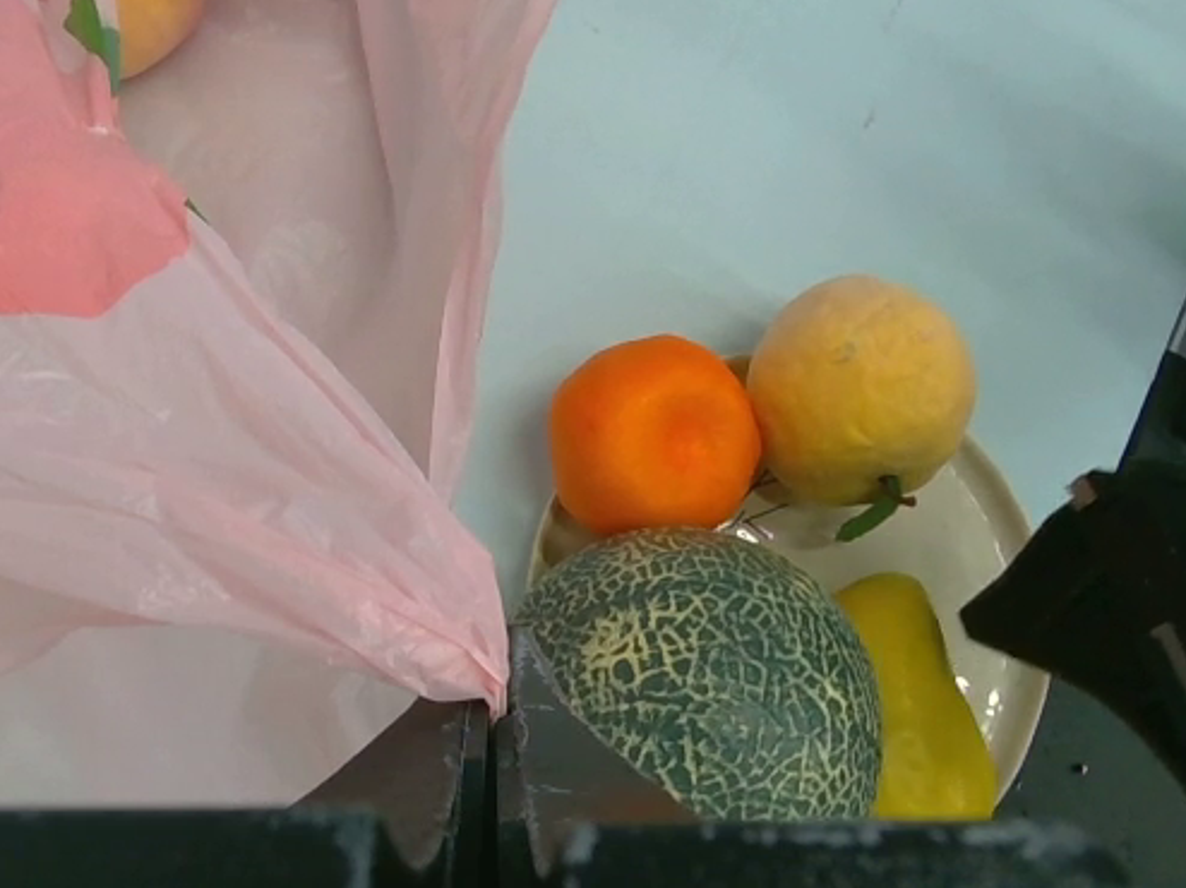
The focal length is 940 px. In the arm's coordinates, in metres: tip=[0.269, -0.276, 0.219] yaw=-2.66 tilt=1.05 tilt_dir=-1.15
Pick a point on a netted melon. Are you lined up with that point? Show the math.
Netted melon: at (711, 673)
Spot straight below the gripper: (440, 680)
Error right in the image ≈ 0.063 m
Error up in the image ≈ -0.002 m
Image right, in the arm's axes = (cos(yaw), sin(yaw)) = (cos(-2.66), sin(-2.66)) = (-0.886, -0.463)
Image up, in the arm's axes = (-sin(yaw), cos(yaw)) = (0.463, -0.886)
Move = error right × image right + error up × image up = 0.063 × (-0.886, -0.463) + (-0.002) × (0.463, -0.886) = (-0.057, -0.027) m
Goal = tip + move = (0.269, -0.276) + (-0.057, -0.027) = (0.212, -0.303) m
Distance to move = √((-0.057)² + (-0.027)²) = 0.063 m
Lined up (within 0.02 m)? 0.063 ≥ 0.02, so no
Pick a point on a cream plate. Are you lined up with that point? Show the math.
Cream plate: at (980, 555)
Spot straight below the gripper: (440, 680)
Error right in the image ≈ 0.219 m
Error up in the image ≈ 0.049 m
Image right, in the arm's axes = (cos(yaw), sin(yaw)) = (cos(-2.66), sin(-2.66)) = (-0.886, -0.463)
Image up, in the arm's axes = (-sin(yaw), cos(yaw)) = (0.463, -0.886)
Move = error right × image right + error up × image up = 0.219 × (-0.886, -0.463) + 0.049 × (0.463, -0.886) = (-0.171, -0.145) m
Goal = tip + move = (0.269, -0.276) + (-0.171, -0.145) = (0.098, -0.421) m
Distance to move = √((-0.171)² + (-0.145)²) = 0.224 m
Lined up (within 0.02 m)? 0.224 ≥ 0.02, so no
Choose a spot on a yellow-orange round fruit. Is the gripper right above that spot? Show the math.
Yellow-orange round fruit: at (860, 390)
Spot straight below the gripper: (440, 680)
Error right in the image ≈ 0.130 m
Error up in the image ≈ 0.090 m
Image right, in the arm's axes = (cos(yaw), sin(yaw)) = (cos(-2.66), sin(-2.66)) = (-0.886, -0.463)
Image up, in the arm's axes = (-sin(yaw), cos(yaw)) = (0.463, -0.886)
Move = error right × image right + error up × image up = 0.130 × (-0.886, -0.463) + 0.090 × (0.463, -0.886) = (-0.074, -0.140) m
Goal = tip + move = (0.269, -0.276) + (-0.074, -0.140) = (0.195, -0.416) m
Distance to move = √((-0.074)² + (-0.140)²) = 0.158 m
Lined up (within 0.02 m)? 0.158 ≥ 0.02, so no
